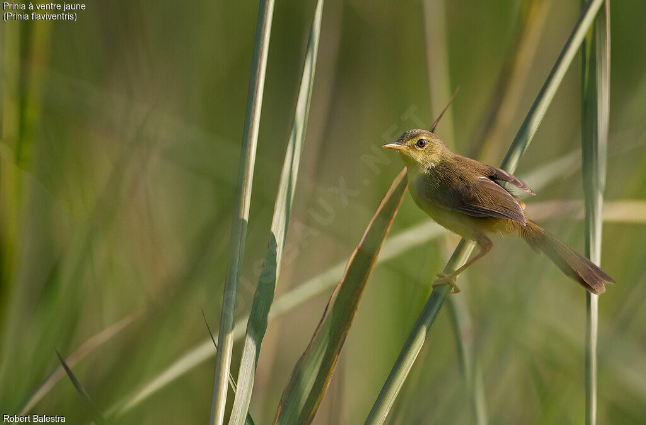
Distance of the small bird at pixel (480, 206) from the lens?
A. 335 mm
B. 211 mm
A.

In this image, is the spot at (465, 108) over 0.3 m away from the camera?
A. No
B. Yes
B.

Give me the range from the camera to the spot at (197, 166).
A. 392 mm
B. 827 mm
A.

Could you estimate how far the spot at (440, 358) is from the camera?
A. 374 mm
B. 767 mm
A.

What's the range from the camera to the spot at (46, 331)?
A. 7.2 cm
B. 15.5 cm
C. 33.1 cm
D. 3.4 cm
C.

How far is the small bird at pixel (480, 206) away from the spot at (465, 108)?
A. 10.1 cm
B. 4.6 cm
A.

